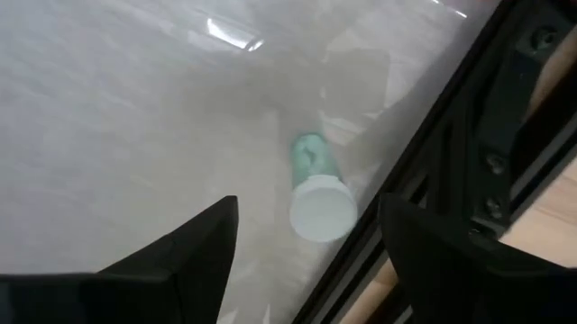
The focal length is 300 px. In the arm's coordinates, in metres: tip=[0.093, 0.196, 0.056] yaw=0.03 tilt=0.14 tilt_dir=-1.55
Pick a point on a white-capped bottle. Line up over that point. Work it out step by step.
White-capped bottle: at (317, 194)
Where the gripper would land: (315, 210)
Offset right in the image ≈ -0.001 m
Offset up in the image ≈ 0.009 m
Image right, in the arm's axes = (cos(yaw), sin(yaw)) = (cos(0.03), sin(0.03)) = (1.000, 0.030)
Image up, in the arm's axes = (-sin(yaw), cos(yaw)) = (-0.030, 1.000)
Move = offset right × image right + offset up × image up = -0.001 × (1.000, 0.030) + 0.009 × (-0.030, 1.000) = (-0.001, 0.009) m
Goal = tip + move = (0.093, 0.196) + (-0.001, 0.009) = (0.092, 0.205) m
Distance to move = √((-0.001)² + 0.009²) = 0.009 m
Lined up before the move (within 0.02 m)? 0.009 < 0.02, so yes
